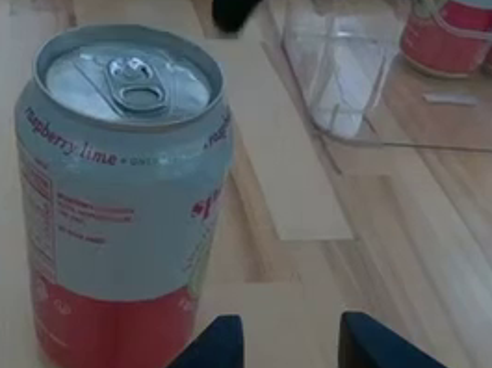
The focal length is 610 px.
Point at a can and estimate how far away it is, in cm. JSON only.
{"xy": [121, 203], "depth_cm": 16.9}
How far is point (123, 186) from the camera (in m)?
0.17
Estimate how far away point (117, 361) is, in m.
0.23
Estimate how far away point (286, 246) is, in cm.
31.0
